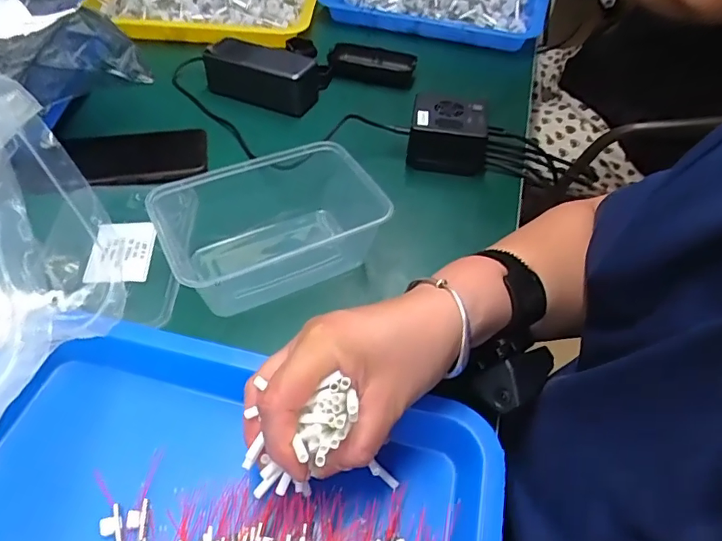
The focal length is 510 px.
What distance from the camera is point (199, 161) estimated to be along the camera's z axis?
1.764ft

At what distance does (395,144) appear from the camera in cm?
54.7

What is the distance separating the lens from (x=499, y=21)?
75.3 cm

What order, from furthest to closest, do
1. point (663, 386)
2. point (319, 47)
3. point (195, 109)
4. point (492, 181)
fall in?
point (319, 47)
point (195, 109)
point (492, 181)
point (663, 386)

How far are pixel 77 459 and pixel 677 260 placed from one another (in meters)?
0.37

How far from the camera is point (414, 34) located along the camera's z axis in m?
0.74

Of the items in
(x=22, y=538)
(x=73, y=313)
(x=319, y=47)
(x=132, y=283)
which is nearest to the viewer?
(x=22, y=538)

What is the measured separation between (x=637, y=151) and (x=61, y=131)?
952mm

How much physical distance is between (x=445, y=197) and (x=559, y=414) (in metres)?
0.27

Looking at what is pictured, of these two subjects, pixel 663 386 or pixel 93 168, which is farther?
pixel 93 168

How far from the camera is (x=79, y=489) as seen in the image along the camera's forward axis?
32.1 centimetres

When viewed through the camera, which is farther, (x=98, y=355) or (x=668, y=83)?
(x=668, y=83)

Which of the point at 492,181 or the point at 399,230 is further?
the point at 492,181

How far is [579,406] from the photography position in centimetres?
29.1

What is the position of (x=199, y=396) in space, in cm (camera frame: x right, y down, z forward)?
(-11.1, 8.6, 34.9)

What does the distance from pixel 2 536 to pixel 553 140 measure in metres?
0.98

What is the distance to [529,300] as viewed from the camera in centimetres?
33.5

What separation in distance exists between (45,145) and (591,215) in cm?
41.6

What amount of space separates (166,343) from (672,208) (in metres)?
0.31

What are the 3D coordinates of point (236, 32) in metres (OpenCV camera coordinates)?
(-0.168, -0.322, 0.687)

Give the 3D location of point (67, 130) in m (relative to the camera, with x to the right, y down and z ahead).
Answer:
(-0.350, -0.166, 0.606)

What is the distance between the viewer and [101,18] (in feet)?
1.51

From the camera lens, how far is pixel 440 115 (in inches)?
20.31
